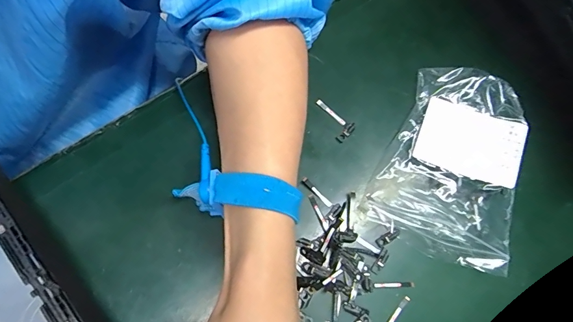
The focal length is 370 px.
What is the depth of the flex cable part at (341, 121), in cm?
28.3
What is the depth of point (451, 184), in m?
0.26
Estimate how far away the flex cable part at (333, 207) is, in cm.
26.5
